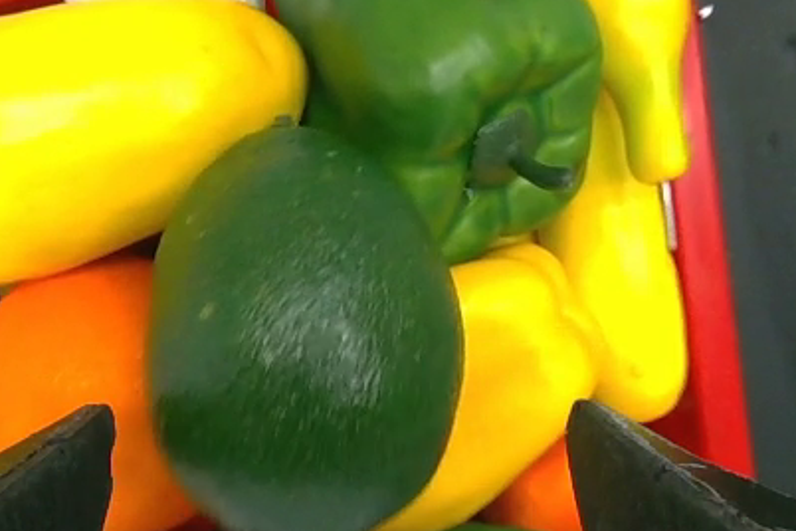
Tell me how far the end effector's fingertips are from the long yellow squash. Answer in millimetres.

85 mm from the fingertips.

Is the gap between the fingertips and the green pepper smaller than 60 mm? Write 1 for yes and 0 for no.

0

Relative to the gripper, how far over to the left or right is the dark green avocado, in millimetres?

7 mm left.

